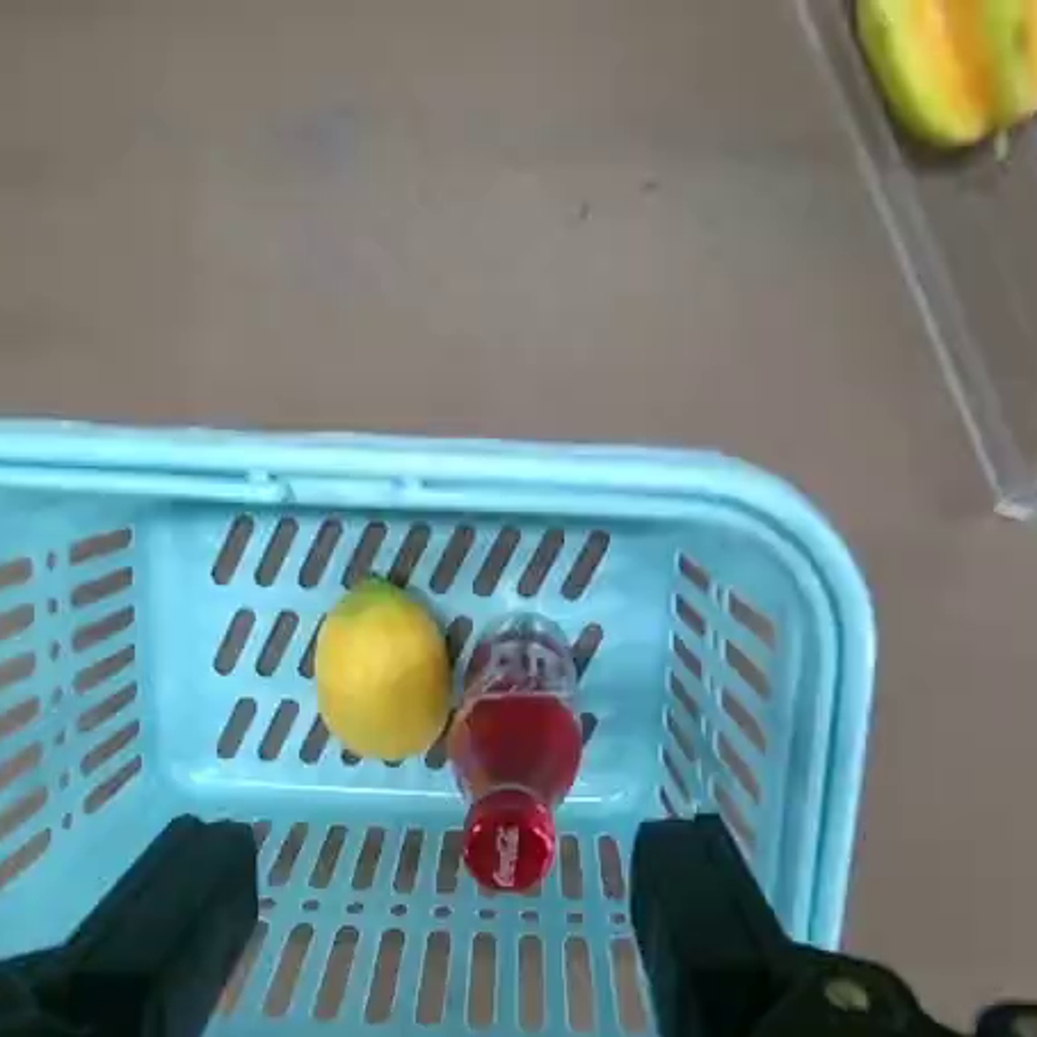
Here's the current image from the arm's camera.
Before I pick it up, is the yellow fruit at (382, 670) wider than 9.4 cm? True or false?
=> false
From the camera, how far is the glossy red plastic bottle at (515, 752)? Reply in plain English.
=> The range from the camera to the glossy red plastic bottle at (515, 752) is 29.9 cm.
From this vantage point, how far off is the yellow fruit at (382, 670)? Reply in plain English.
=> Relative to the camera, the yellow fruit at (382, 670) sits at a depth of 39.2 cm.
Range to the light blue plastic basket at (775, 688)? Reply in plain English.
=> The z-distance from the camera to the light blue plastic basket at (775, 688) is 29.1 cm.
